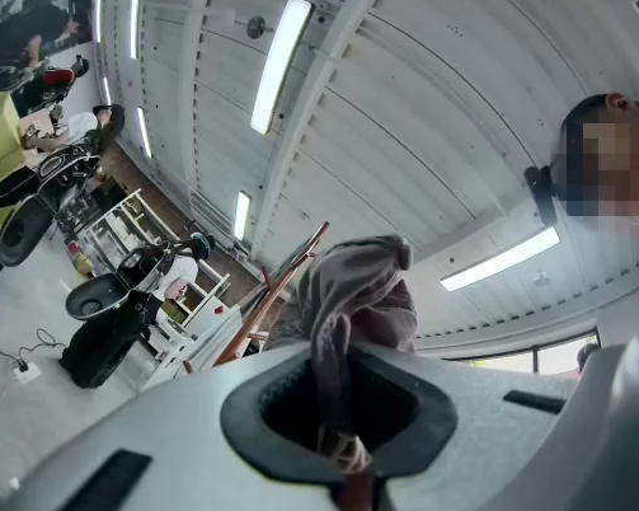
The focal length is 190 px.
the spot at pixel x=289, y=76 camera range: 1.44m
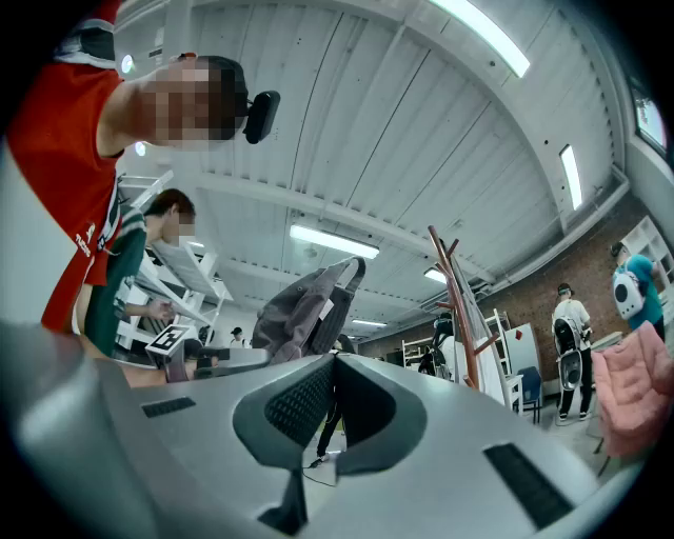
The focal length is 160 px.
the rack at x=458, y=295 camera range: 0.49m
